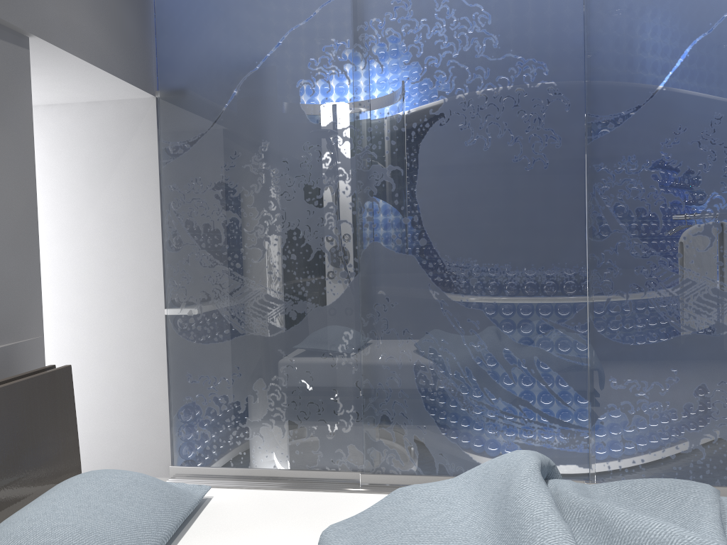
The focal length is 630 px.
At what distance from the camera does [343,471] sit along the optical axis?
3162 millimetres

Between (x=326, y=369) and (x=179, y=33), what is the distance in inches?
72.9

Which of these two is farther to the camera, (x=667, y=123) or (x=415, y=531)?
(x=667, y=123)

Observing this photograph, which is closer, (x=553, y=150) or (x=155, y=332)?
(x=553, y=150)

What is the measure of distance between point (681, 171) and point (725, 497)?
1.53 metres

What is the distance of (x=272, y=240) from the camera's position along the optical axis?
10.4 ft

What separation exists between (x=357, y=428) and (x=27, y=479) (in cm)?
159

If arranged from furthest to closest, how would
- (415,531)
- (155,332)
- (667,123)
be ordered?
1. (155,332)
2. (667,123)
3. (415,531)

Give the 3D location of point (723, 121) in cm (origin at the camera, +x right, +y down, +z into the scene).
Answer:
(158, -66, 277)

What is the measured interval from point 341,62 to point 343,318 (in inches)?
49.5

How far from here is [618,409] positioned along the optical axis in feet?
9.50

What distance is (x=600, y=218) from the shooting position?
2866mm

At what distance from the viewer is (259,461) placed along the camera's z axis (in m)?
3.23

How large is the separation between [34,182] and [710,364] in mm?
2909

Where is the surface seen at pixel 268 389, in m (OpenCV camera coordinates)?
(-0.49, 0.59, 3.21)

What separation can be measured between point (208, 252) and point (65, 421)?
1283 millimetres

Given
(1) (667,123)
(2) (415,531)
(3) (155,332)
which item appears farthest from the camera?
(3) (155,332)

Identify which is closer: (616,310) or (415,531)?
(415,531)

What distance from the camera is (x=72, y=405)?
7.04 feet

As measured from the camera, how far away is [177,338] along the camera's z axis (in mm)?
3272

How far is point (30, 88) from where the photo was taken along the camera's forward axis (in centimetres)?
230

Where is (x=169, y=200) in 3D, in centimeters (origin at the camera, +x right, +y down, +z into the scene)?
(-100, -37, 324)

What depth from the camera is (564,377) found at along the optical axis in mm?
2948
